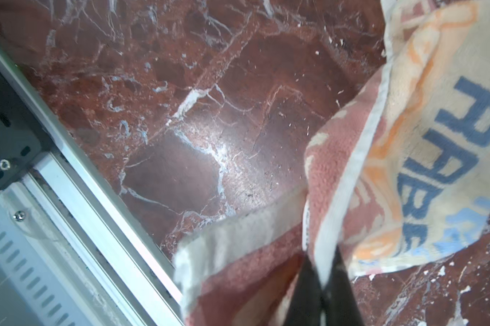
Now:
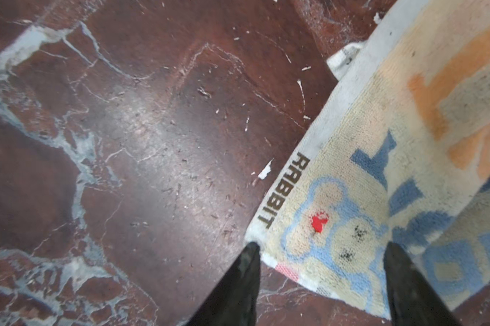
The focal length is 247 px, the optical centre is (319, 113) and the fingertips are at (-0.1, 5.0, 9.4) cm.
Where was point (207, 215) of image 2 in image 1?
[288, 187]
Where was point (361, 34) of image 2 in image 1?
[373, 65]
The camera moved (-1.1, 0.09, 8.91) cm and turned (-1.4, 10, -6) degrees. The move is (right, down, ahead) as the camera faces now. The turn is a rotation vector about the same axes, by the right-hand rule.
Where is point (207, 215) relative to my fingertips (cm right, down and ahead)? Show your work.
Match in image 1: (288, 187)
Lens distortion: small
Without the rotation = (288, 187) rotated by (1.4, -10, 6) degrees = (236, 177)
Shift in y = 177 − 215 = -38 px
Pixels from centre = 177 − 113 = 64 px
Depth = (focal length × move down − pixels from centre × move ahead) / shift = (247 × 0.09 − 64 × 8.91) / (-38) = (22.23 − 570.24) / (-38) = -548.01 / (-38) = 14.4 cm
Right of the camera ≈ -6.5 cm
Down from the camera ≈ 5.6 cm
Offset = (right, down, depth) − fingertips = (-6.5, 5.6, 14.4) − (-0.1, 5.0, 9.4) = (-6.4, 0.6, 5.0) cm
If I closed now, would that point be between the fingertips? no
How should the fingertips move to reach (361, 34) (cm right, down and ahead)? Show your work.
Match in image 1: (373, 65)
Lens distortion: small
Without the rotation = (373, 65) rotated by (1.4, -10, 6) degrees = (334, 64)
Shift in y = 64 − 34 = 30 px
Pixels from centre = 64 − 113 = -49 px
Depth = (focal length × move down − pixels from centre × move ahead) / shift = (247 × 0.09 − (-49) × 8.91) / 30 = (22.23 − (-436.59)) / 30 = 458.82 / 30 = 15.3 cm
Right of the camera ≈ 2.6 cm
Down from the camera ≈ -4.6 cm
Offset = (right, down, depth) − fingertips = (2.6, -4.6, 15.3) − (-0.1, 5.0, 9.4) = (2.7, -9.6, 5.9) cm
If I closed now, would that point be between the fingertips? no
